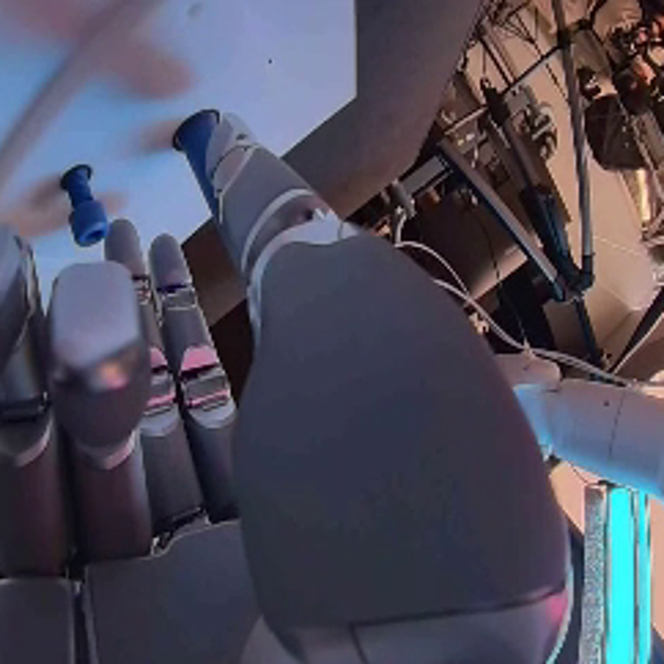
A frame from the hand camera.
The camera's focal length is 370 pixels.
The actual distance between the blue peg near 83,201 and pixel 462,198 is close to 150.3 cm.
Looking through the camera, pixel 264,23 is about 11.7 cm away.
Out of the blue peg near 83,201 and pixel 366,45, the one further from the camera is pixel 366,45.
